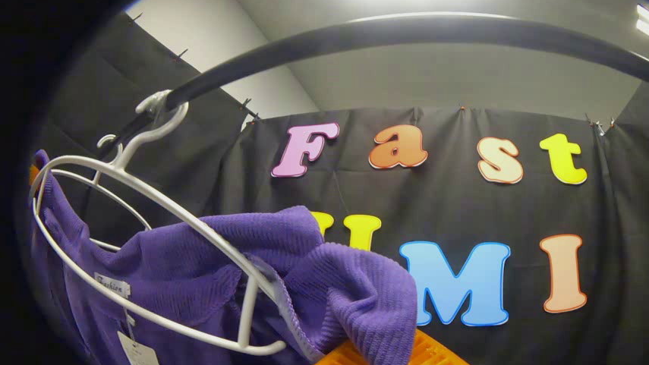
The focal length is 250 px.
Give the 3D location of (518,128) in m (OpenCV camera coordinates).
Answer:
(0.805, -0.300, 0.778)

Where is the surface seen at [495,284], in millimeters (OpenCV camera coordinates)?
(484, 335, 518)

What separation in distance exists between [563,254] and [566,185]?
1.029ft

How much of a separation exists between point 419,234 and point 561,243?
1.649ft

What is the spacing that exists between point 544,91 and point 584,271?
228.4 cm

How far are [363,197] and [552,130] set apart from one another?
0.930m

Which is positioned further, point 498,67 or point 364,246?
point 498,67

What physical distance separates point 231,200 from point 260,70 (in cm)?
106.2

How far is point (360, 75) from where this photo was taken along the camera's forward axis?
2290 mm

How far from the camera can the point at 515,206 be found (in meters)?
0.617

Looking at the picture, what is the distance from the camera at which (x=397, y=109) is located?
1.076 metres

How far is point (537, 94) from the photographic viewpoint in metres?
1.632

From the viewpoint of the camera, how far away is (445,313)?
53.8 cm

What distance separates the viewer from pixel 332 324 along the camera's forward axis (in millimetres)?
102

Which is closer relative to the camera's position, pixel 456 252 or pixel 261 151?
pixel 456 252

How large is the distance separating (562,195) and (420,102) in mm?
2214

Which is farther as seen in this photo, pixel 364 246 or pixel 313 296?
pixel 364 246

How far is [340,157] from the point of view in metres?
1.024

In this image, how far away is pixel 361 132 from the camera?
1.066 metres

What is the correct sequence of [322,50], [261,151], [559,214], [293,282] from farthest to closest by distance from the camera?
[261,151] > [559,214] > [293,282] > [322,50]

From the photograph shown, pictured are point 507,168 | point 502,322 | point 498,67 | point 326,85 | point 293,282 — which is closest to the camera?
point 293,282

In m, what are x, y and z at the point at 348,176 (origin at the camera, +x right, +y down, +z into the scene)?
(0.092, -0.027, 0.955)

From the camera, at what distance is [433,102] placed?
241.3cm
